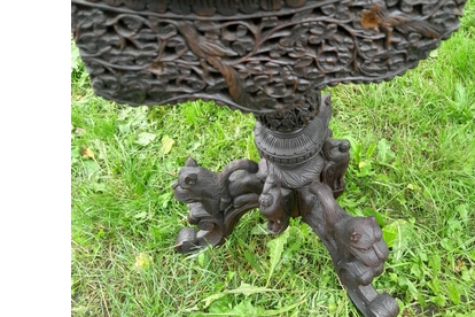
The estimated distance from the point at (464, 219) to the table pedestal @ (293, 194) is 34 cm.
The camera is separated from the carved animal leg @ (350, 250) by 132 cm.
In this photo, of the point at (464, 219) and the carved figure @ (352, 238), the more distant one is the point at (464, 219).
